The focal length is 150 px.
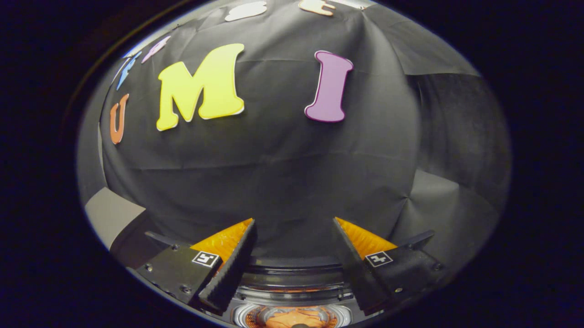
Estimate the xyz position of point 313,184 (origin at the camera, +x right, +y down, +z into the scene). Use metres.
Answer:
(0.064, 0.081, 0.550)

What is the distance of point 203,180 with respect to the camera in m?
0.469

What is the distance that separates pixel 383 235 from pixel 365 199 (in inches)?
9.46

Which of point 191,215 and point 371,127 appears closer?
point 371,127

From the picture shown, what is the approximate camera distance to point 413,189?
0.419 m

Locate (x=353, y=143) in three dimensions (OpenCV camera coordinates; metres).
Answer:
(0.208, -0.092, 0.497)

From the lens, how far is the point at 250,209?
55.3cm

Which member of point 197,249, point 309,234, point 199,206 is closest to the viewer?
point 197,249

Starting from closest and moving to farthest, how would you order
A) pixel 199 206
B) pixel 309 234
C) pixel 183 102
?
1. pixel 183 102
2. pixel 199 206
3. pixel 309 234

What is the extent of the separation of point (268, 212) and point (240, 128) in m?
0.387

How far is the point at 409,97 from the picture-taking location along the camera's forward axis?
346 millimetres

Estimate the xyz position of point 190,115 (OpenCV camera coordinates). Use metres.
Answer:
(-0.348, -0.192, 0.363)

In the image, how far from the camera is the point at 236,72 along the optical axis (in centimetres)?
33.6

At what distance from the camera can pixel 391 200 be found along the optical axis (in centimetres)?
47.5

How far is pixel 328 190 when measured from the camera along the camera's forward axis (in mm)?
564

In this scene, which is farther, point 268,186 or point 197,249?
point 268,186

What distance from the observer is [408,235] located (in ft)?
1.288

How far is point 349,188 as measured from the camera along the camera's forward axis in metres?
0.548

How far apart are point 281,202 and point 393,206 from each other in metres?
0.457

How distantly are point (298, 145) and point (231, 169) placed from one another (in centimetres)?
25.1

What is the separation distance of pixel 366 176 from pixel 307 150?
0.250 meters

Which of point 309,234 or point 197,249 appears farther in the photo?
point 309,234

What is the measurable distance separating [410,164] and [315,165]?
366mm
